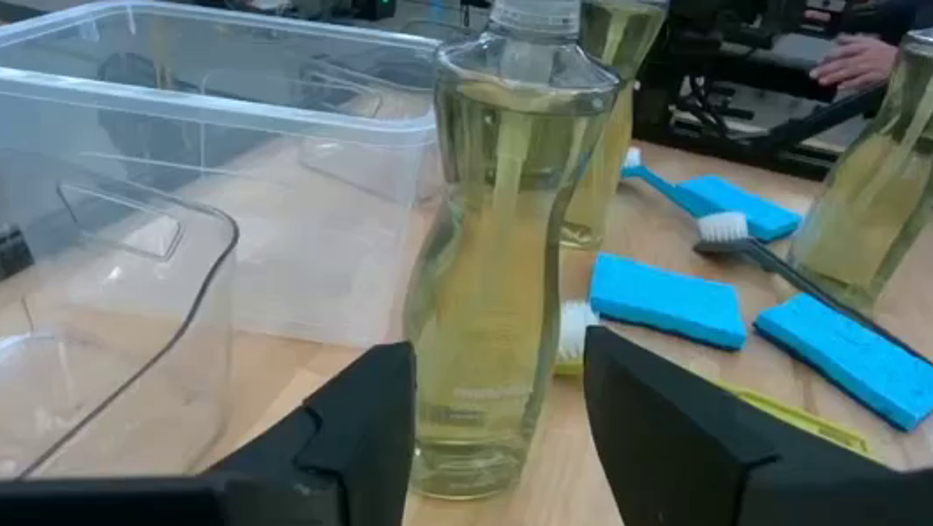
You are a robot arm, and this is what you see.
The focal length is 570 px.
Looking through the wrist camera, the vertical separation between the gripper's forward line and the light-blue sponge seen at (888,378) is 140 millimetres down.
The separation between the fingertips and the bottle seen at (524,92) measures 91 millimetres.
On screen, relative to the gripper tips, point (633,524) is lower.
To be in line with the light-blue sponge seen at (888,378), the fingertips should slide 268 millimetres to the right.
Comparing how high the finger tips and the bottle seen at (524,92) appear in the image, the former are lower.
